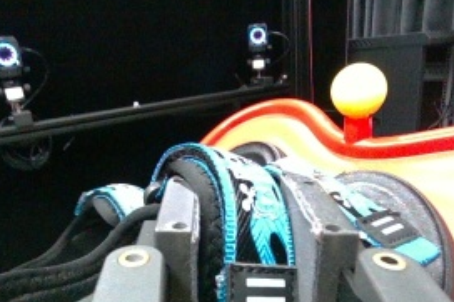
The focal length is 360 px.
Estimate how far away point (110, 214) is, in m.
0.17
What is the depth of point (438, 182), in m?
0.19
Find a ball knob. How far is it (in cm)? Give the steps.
Pixel: (358, 90)
Edges: (351, 64), (372, 138)
Span in pixels = sqrt((372 - 351)^2 + (138 - 64)^2) = 77 px
Physical span: about 4.9 cm
Distance = focal length * physical span / span in pixels = 360 * 4.9 / 77 = 22.9 cm
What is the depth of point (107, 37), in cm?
112.7
